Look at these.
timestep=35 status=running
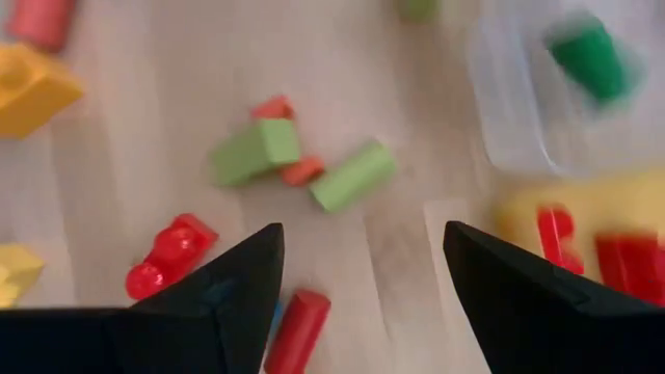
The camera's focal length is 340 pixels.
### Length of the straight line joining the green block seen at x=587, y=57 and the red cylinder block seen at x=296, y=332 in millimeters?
264 mm

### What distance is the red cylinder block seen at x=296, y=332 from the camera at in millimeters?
238 mm

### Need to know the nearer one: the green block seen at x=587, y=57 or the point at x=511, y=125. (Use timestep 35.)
The green block seen at x=587, y=57

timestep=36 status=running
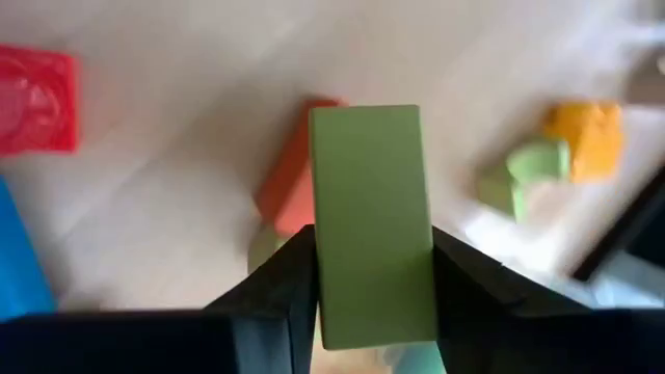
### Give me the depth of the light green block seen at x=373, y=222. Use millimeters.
85 mm

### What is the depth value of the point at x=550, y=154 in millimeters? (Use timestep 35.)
266 mm

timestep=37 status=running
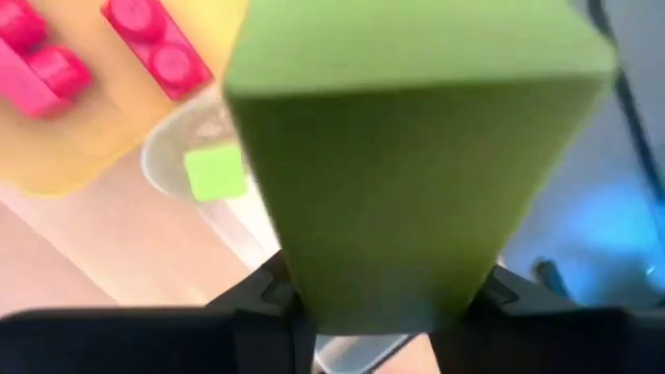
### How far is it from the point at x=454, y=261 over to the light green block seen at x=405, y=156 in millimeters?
27 mm

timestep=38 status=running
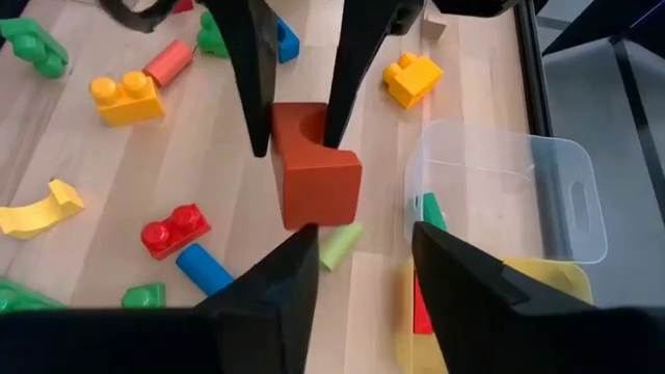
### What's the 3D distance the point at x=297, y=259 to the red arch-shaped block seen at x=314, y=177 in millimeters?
49 mm

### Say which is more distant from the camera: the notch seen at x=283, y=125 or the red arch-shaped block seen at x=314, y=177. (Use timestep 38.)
The notch

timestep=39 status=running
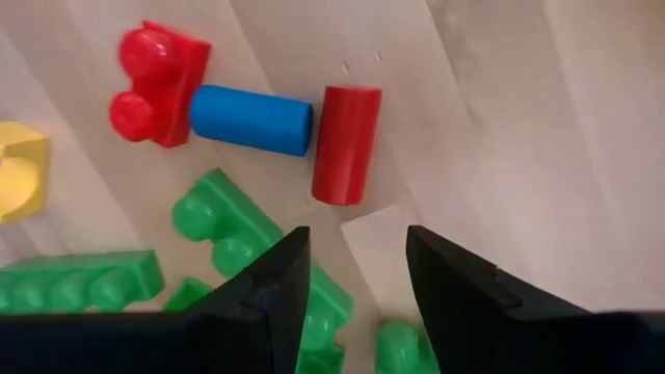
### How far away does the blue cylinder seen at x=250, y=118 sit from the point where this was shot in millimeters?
171 mm

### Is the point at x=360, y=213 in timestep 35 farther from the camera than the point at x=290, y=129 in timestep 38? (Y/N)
Y

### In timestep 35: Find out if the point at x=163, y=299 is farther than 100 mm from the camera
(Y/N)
N

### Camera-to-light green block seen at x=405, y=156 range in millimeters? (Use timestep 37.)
41 mm

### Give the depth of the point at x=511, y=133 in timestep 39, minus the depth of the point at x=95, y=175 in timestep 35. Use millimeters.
-94 mm

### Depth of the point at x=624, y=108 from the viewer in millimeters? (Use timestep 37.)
1472 mm

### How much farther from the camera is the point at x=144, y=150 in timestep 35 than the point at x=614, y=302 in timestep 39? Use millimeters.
78 mm

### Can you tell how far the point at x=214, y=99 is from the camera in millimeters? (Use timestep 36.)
143 mm

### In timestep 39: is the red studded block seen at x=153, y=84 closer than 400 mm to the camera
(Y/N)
Y

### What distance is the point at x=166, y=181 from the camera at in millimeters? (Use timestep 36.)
144 mm

